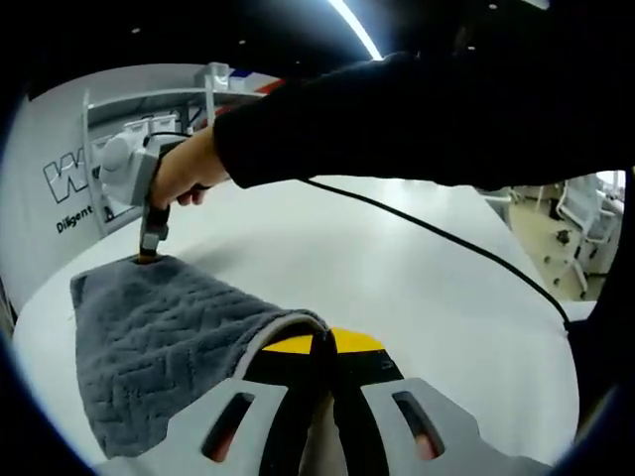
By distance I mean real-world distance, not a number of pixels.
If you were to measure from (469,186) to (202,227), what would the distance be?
0.688 m

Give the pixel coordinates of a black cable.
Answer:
(437, 231)

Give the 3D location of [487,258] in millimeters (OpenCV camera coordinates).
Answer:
(192, 23, 187)

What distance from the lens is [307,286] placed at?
19.8 cm

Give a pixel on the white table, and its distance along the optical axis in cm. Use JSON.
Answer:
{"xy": [397, 287], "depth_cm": 17.8}

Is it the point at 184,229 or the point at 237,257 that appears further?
the point at 184,229

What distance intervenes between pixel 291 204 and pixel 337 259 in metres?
0.261

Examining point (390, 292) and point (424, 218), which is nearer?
point (390, 292)

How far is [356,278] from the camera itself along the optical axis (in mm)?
200

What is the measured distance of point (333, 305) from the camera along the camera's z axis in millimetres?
169

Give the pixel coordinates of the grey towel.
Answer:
(164, 347)

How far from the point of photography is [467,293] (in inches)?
5.94

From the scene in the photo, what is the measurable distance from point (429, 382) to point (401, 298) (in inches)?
3.16

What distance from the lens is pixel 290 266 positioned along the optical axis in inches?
9.21

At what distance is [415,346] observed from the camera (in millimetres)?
119

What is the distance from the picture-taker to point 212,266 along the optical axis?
0.251 metres

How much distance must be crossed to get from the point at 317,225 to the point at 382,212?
0.379 feet

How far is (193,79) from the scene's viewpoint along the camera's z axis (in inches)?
75.81

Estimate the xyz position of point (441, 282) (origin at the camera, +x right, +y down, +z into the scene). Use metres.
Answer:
(0.112, 0.041, 0.172)

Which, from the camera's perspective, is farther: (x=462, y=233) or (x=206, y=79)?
(x=206, y=79)
